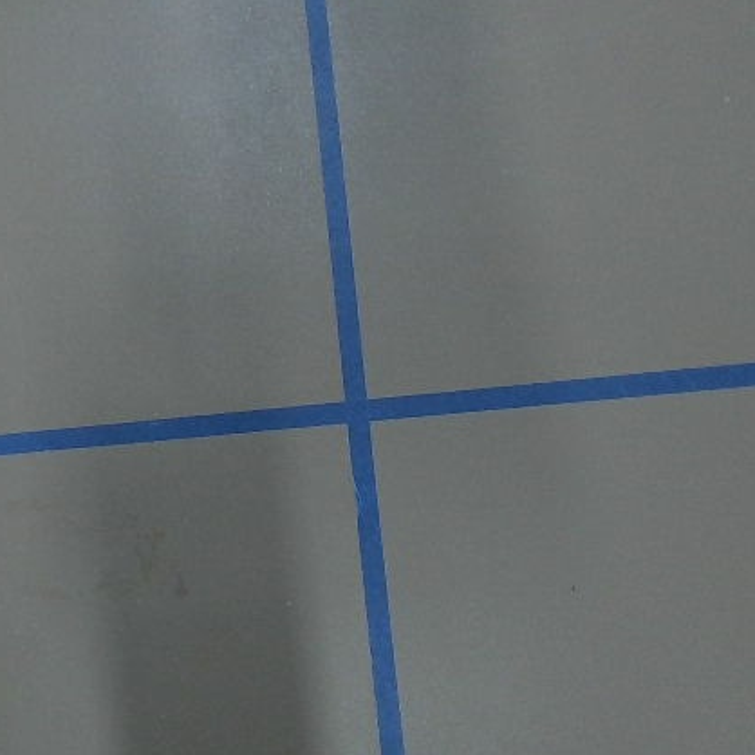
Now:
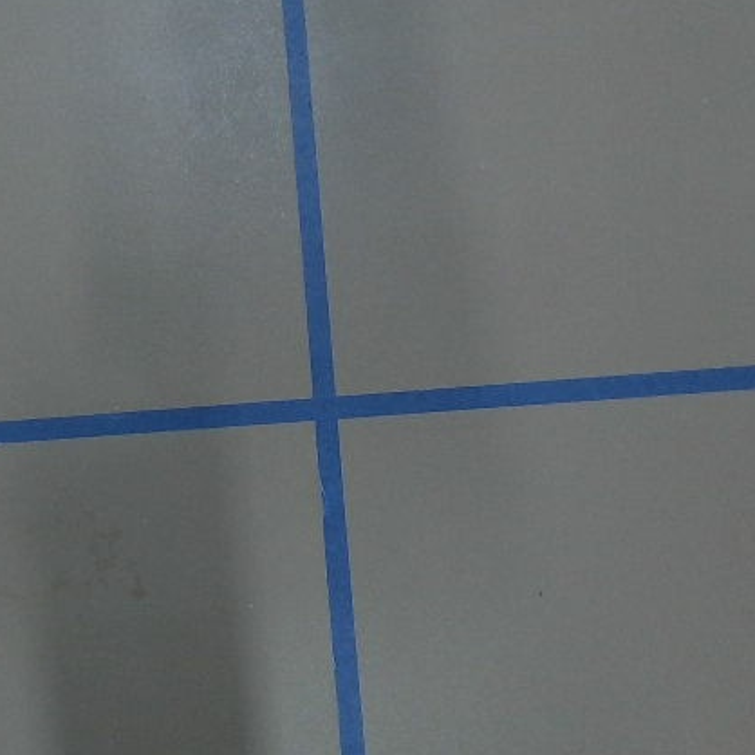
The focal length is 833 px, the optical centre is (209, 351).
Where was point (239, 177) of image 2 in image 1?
[269, 191]
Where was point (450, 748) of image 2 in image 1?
[488, 741]
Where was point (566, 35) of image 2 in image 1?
[585, 41]
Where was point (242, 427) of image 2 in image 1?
[278, 430]
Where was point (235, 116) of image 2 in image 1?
[264, 132]
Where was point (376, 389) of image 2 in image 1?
[407, 391]
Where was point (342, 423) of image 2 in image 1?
[373, 425]
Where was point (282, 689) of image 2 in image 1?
[322, 683]
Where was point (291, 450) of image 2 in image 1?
[325, 452]
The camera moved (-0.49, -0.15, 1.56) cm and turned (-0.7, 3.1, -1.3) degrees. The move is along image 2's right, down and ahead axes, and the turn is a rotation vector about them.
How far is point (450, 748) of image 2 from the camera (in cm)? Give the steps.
Match in image 1: (488, 741)
Lens distortion: small
With the camera's turn undone = (488, 741) rotated by (0.7, -3.1, 1.3) degrees = (429, 728)
Disparity in x = 429 - 450 = -21 px
Pixels from centre = 429 - 209 = 220 px
Depth = (focal length * move right - pixels from centre * move ahead) / disparity = (833 * (-0.49) - 220 * 1.56) / (-21) = (-408.17 - 343.2) / (-21) = -751.37 / (-21) = 35.8 cm
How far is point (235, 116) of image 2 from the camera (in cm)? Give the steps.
Match in image 1: (264, 132)
Lens distortion: small
With the camera's turn undone = (264, 132) rotated by (0.7, -3.1, 1.3) degrees = (224, 122)
Disparity in x = 224 - 235 = -11 px
Pixels from centre = 224 - 209 = 15 px
Depth = (focal length * move right - pixels from centre * move ahead) / disparity = (833 * (-0.49) - 15 * 1.56) / (-11) = (-408.17 - 23.4) / (-11) = -431.57 / (-11) = 39.2 cm
